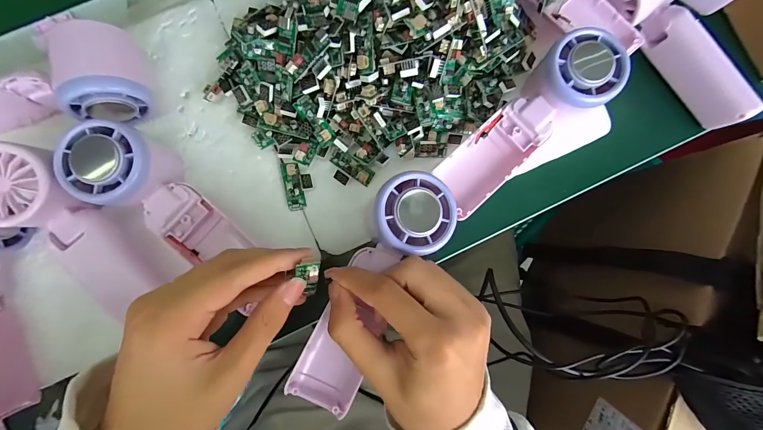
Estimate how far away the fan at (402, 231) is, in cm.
22.2
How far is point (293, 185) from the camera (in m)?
0.267
